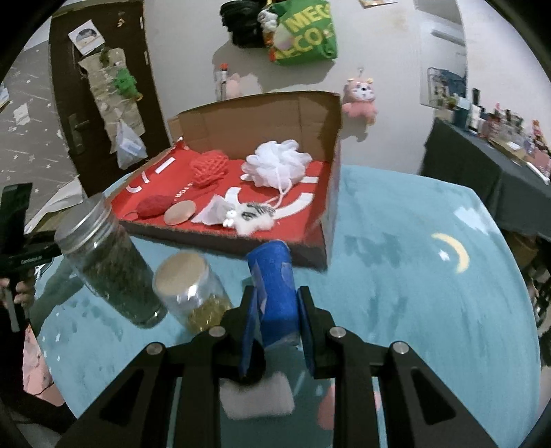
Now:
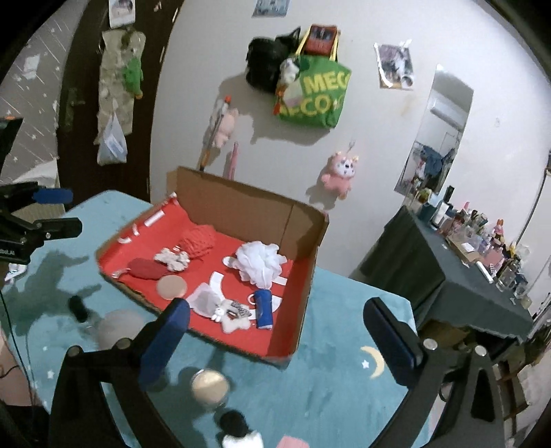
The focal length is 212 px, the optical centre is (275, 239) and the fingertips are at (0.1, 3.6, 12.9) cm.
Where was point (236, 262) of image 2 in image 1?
[245, 165]
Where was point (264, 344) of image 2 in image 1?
[293, 237]
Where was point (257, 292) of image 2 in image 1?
[281, 194]
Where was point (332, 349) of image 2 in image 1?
[392, 238]
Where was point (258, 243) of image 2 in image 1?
[270, 143]
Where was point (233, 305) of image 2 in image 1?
[249, 206]
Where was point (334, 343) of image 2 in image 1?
[393, 230]
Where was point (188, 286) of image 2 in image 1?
[198, 205]
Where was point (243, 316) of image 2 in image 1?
[262, 213]
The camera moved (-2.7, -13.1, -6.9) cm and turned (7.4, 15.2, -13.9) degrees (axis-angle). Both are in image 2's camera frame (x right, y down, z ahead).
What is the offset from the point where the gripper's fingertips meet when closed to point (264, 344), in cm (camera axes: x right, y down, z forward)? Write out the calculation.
In image 1: (293, 237)
Lens distortion: too large to triangulate
Estimated depth ~ 29.4 cm
Right of the camera ~ -1.8 cm
Down from the camera ~ 15.9 cm
Offset = (right, down, depth) - fingertips = (-1.8, 15.9, 29.4) - (0.1, 3.6, 12.9) = (-1.9, 12.3, 16.5) cm
Would the fingertips close on that exact spot? no
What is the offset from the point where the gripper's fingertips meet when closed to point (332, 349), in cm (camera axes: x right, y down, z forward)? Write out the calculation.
In image 1: (392, 238)
Lens distortion: too large to triangulate
Estimated depth ~ 31.3 cm
Right of the camera ~ 9.5 cm
Down from the camera ~ 18.6 cm
Offset = (right, down, depth) - fingertips = (9.5, 18.6, 31.3) - (0.1, 3.6, 12.9) = (9.4, 15.0, 18.4) cm
Would the fingertips close on that exact spot? no
